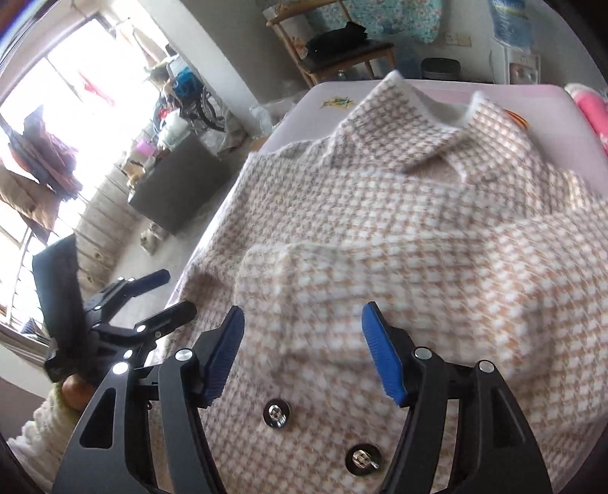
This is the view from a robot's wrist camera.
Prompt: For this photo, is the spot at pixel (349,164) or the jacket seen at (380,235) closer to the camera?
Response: The jacket seen at (380,235) is the nearer one.

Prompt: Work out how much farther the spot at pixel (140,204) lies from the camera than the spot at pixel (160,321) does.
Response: 954mm farther.

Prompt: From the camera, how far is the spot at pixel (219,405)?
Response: I'd estimate 187mm.

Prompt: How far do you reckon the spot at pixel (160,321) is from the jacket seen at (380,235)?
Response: That's roughly 191mm.

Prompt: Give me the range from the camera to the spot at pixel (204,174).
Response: About 1267mm from the camera.

